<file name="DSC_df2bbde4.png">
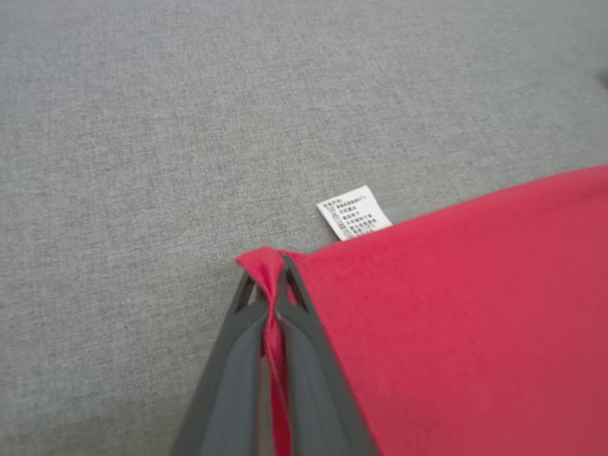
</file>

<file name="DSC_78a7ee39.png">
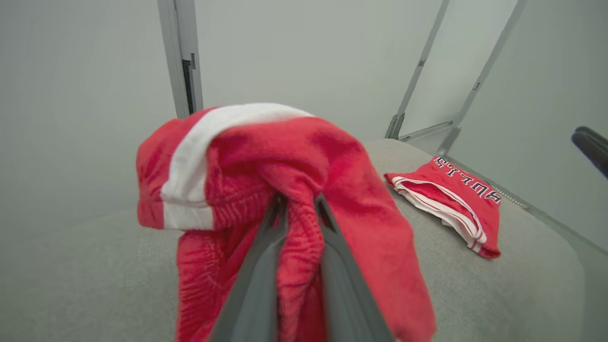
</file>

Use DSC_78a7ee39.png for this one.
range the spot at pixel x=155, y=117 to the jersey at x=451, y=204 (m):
0.648
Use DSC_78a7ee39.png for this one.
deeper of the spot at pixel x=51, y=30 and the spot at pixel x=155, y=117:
spot at pixel x=155, y=117
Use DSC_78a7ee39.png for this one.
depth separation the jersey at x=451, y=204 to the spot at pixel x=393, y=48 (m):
0.493
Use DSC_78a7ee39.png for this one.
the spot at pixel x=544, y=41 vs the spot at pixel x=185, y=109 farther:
spot at pixel x=544, y=41
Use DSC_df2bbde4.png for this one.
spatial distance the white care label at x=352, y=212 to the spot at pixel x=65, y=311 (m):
0.118
